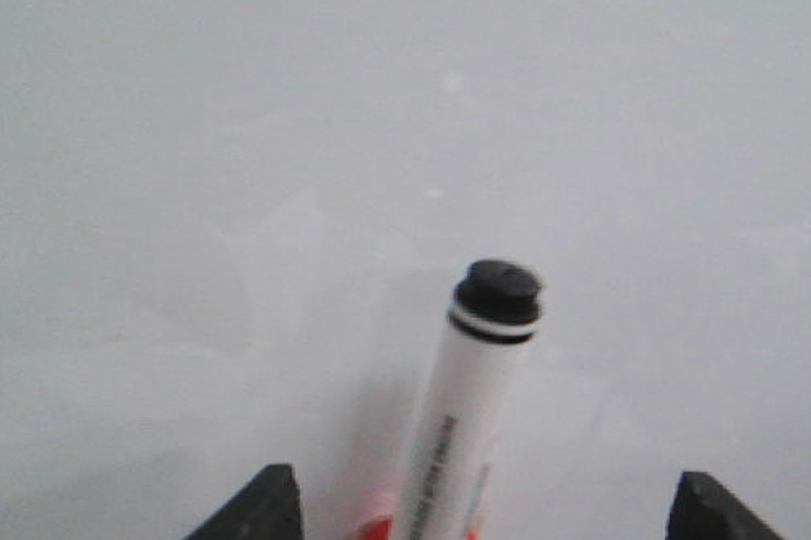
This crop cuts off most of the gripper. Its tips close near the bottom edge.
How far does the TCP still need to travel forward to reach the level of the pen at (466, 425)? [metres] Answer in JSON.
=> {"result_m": 0.016}
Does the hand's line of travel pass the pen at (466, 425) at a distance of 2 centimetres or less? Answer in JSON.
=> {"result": true}
